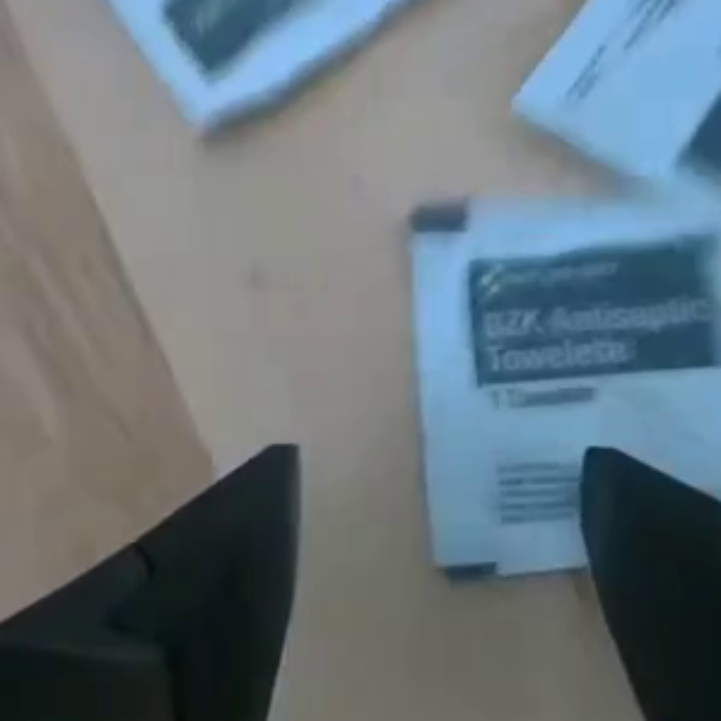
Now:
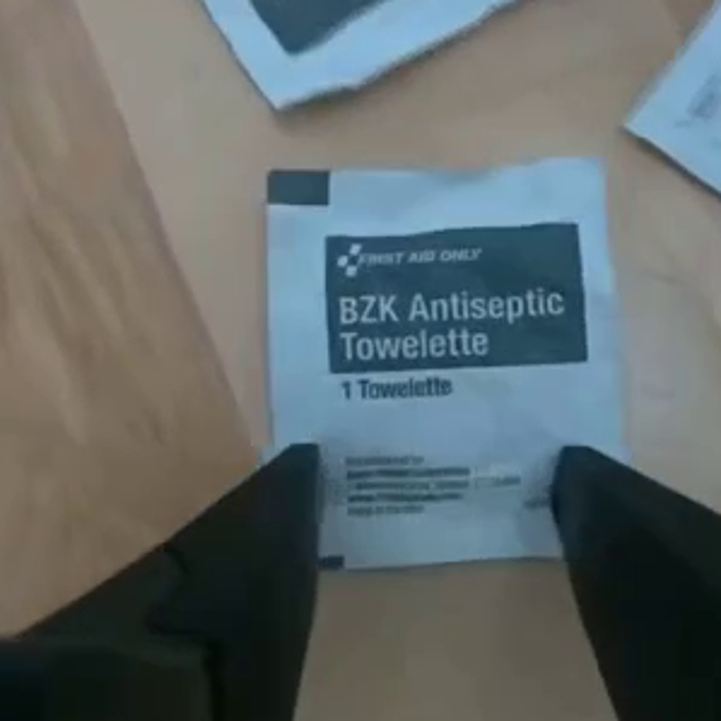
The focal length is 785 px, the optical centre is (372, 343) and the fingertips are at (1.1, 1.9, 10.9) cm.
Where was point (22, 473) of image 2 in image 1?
[15, 481]
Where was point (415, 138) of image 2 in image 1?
[326, 145]
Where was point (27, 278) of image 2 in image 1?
[8, 309]
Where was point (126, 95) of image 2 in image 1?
[79, 137]
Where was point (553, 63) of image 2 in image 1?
[445, 54]
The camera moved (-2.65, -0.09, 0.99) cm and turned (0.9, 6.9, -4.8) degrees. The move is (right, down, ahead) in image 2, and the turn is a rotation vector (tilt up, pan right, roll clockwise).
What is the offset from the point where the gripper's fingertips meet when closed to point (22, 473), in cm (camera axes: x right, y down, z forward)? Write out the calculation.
Match in image 1: (15, 481)
Lens distortion: small
Corrected for the turn = (15, 481) rotated by (-0.9, -6.9, 4.8) degrees = (-119, 467)
Shift in x = -119 - 22 = -141 px
Pixels from centre = -119 - 372 = -491 px
Depth = (focal length × move right - pixels from centre × move ahead) / shift = (785 × (-2.65) - (-491) × 0.99) / (-141) = (-2080.25 - (-486.09)) / (-141) = -1594.16 / (-141) = 11.3 cm
Right of the camera = (x - centre x) × depth / focal length = (22 - 372) × 11.3 / 785 = -5.0 cm
Down from the camera = (y - centre y) × depth / focal length = (473 - 343) × 11.3 / 785 = 1.9 cm
From the fingertips = (right, down, depth) - fingertips = (-5.0, 1.9, 11.3) - (1.1, 1.9, 10.9) = (-6.1, 0.0, 0.4) cm
If I closed now, would that point be between the fingertips? no
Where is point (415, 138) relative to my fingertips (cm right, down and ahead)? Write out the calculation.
Match in image 1: (326, 145)
Lens distortion: small
Corrected for the turn = (326, 145) rotated by (-0.9, -6.9, 4.8) degrees = (247, 148)
Shift in x = 247 - 415 = -168 px
Pixels from centre = 247 - 372 = -125 px
Depth = (focal length × move right - pixels from centre × move ahead) / shift = (785 × (-2.65) - (-125) × 0.99) / (-168) = (-2080.25 - (-123.75)) / (-168) = -1956.5 / (-168) = 11.6 cm
Right of the camera = (x - centre x) × depth / focal length = (415 - 372) × 11.6 / 785 = 0.6 cm
Down from the camera = (y - centre y) × depth / focal length = (138 - 343) × 11.6 / 785 = -3.0 cm
From the fingertips = (right, down, depth) - fingertips = (0.6, -3.0, 11.6) - (1.1, 1.9, 10.9) = (-0.5, -4.9, 0.7) cm
If I closed now, would that point be between the fingertips? no
